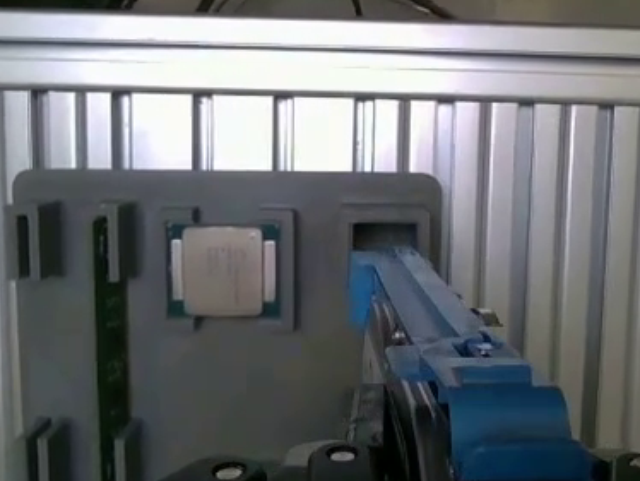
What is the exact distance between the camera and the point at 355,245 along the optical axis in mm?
328

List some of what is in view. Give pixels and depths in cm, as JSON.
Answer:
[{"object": "small square chip", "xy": [226, 273], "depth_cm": 32.5}]

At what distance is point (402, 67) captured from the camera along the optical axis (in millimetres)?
330

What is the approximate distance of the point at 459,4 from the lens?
1.135 metres

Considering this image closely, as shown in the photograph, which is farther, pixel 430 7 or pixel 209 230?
pixel 430 7

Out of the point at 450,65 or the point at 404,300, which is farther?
the point at 450,65

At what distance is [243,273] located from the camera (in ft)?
1.066

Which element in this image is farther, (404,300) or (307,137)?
(307,137)

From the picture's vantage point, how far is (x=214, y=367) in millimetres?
342

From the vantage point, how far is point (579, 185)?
0.332 metres

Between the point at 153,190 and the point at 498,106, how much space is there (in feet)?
0.572

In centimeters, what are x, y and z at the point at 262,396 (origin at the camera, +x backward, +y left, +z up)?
(-34.2, 2.8, -7.6)

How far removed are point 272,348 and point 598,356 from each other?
166mm

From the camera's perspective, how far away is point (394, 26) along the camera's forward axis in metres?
0.327

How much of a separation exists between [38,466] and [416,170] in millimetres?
228

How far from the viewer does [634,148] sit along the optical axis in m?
0.329

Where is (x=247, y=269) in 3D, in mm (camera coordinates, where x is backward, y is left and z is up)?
(-325, 34, -13)

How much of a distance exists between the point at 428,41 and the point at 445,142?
5.0 centimetres
